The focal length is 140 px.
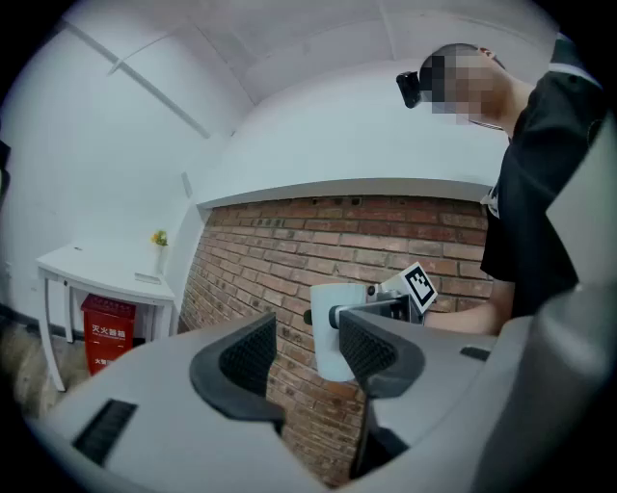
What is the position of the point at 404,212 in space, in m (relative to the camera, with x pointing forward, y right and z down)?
(0.471, 0.350, -0.123)

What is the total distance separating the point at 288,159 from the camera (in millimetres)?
621

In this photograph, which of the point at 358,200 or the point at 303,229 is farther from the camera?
the point at 303,229

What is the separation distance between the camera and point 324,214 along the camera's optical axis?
61.5cm

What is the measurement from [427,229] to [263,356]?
1.870ft

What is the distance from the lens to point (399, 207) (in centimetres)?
48.4

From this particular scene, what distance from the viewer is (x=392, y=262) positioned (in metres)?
0.44

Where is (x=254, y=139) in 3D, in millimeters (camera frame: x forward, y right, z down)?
(897, -404, -789)

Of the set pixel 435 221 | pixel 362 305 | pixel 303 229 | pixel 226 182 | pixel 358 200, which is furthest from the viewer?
pixel 226 182

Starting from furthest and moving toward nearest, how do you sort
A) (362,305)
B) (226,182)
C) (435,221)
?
(226,182) > (435,221) > (362,305)

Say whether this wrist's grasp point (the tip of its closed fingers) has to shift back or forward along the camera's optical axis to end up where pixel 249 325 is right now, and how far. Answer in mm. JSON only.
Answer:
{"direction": "back", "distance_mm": 41}

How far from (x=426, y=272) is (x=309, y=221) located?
48.5cm

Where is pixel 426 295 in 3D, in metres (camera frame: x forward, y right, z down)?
(0.179, 0.178, 0.075)

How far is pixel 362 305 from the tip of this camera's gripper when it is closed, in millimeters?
70

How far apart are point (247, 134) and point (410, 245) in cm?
141.4

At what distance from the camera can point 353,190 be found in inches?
19.95

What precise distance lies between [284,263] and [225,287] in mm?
421

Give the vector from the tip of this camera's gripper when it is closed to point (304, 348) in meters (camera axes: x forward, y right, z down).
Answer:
(0.361, -0.025, 0.324)

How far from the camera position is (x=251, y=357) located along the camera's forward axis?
0.06m

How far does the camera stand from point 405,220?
463 millimetres

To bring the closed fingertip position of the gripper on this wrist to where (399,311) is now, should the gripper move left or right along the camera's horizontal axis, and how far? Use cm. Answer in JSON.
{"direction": "right", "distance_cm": 11.4}

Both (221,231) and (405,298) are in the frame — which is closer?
(405,298)

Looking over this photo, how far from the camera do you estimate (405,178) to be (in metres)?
0.37

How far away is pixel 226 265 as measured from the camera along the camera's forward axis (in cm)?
79.8

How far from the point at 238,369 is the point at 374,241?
0.52 metres

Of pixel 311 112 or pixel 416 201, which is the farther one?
pixel 311 112

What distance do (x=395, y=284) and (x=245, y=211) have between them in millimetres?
912
